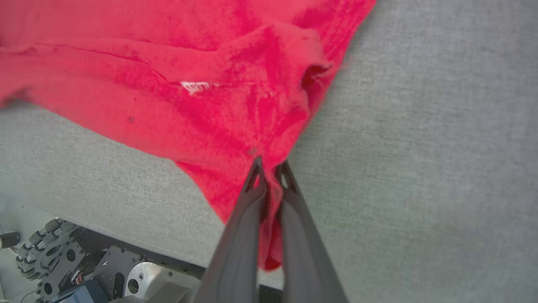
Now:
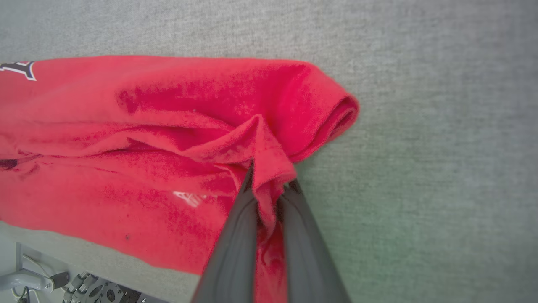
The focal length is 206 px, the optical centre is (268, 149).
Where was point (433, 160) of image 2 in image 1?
[393, 139]
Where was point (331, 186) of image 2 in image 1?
[314, 150]
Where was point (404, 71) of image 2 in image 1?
[383, 69]
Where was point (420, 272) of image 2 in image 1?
[370, 223]
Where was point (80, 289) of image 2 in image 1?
[38, 246]
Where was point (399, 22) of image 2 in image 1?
[386, 31]
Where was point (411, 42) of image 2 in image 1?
[392, 48]
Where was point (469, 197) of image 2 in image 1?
[413, 169]
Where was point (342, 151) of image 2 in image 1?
[327, 123]
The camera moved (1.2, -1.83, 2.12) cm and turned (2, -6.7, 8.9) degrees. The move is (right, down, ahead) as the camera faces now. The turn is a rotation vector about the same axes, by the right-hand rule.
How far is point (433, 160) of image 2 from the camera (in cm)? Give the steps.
Same point in image 1: (393, 139)
Lens distortion: small
Corrected for the turn = (393, 139) rotated by (-2, 6.7, -8.9) degrees = (425, 123)
Parallax in y = 123 - 160 = -37 px
Pixels from centre = 123 - 149 = -26 px
Depth = (focal length × move down - pixels from centre × move ahead) / parallax = (206 × (-1.83) - (-26) × 2.12) / (-37) = (-376.98 - (-55.12)) / (-37) = -321.86 / (-37) = 8.7 cm
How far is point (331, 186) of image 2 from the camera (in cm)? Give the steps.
Same point in image 1: (314, 150)
Lens distortion: small
Corrected for the turn = (314, 150) rotated by (-2, 6.7, -8.9) degrees = (340, 148)
Parallax in y = 148 - 186 = -38 px
Pixels from centre = 148 - 149 = -1 px
Depth = (focal length × move down - pixels from centre × move ahead) / parallax = (206 × (-1.83) - (-1) × 2.12) / (-38) = (-376.98 - (-2.12)) / (-38) = -374.86 / (-38) = 9.9 cm
